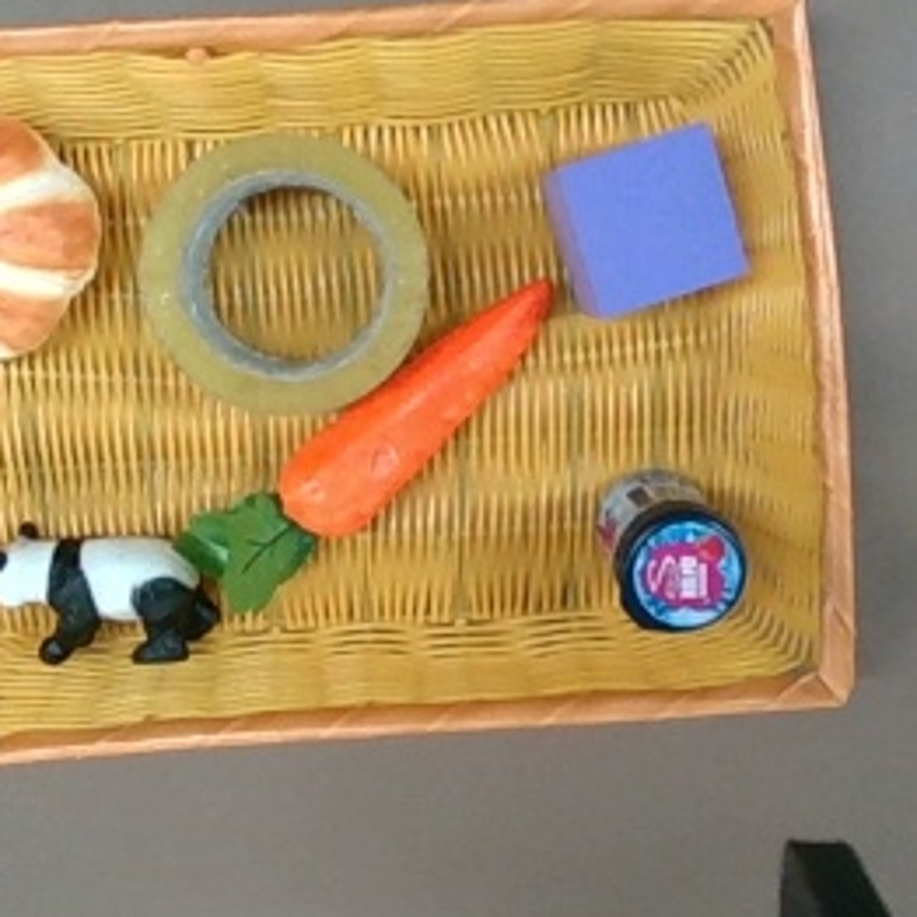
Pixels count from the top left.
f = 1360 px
**Using the camera axes x right, y down, z forward, what are the x, y, z coordinates of the tape in metres?**
[-0.081, -0.094, 0.525]

